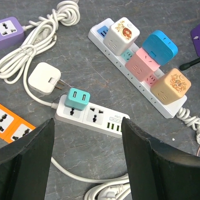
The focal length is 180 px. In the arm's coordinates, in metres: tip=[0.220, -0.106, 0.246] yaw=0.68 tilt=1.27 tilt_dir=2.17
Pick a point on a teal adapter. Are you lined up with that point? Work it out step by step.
Teal adapter: pixel (77, 98)
Going straight down, the gripper lands at: (59, 152)
Offset right in the picture ≈ 0.019 m
Offset up in the picture ≈ 0.087 m
Picture right, in the arm's axes = (cos(yaw), sin(yaw)) = (cos(0.68), sin(0.68)) = (0.778, 0.629)
Picture up, in the arm's axes = (-sin(yaw), cos(yaw)) = (-0.629, 0.778)
Move = offset right × picture right + offset up × picture up = 0.019 × (0.778, 0.629) + 0.087 × (-0.629, 0.778) = (-0.040, 0.080) m
Target = tip + move = (0.220, -0.106) + (-0.040, 0.080) = (0.180, -0.026) m
Distance to move = √((-0.040)² + 0.080²) = 0.089 m
Lined up (within 0.02 m)? 0.089 ≥ 0.02, so no
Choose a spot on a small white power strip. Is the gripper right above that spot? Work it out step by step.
Small white power strip: pixel (92, 117)
Going straight down, the gripper lands at: (59, 152)
Offset right in the picture ≈ 0.062 m
Offset up in the picture ≈ 0.068 m
Picture right, in the arm's axes = (cos(yaw), sin(yaw)) = (cos(0.68), sin(0.68)) = (0.778, 0.629)
Picture up, in the arm's axes = (-sin(yaw), cos(yaw)) = (-0.629, 0.778)
Move = offset right × picture right + offset up × picture up = 0.062 × (0.778, 0.629) + 0.068 × (-0.629, 0.778) = (0.005, 0.092) m
Target = tip + move = (0.220, -0.106) + (0.005, 0.092) = (0.225, -0.014) m
Distance to move = √(0.005² + 0.092²) = 0.092 m
Lined up (within 0.02 m)? 0.092 ≥ 0.02, so no
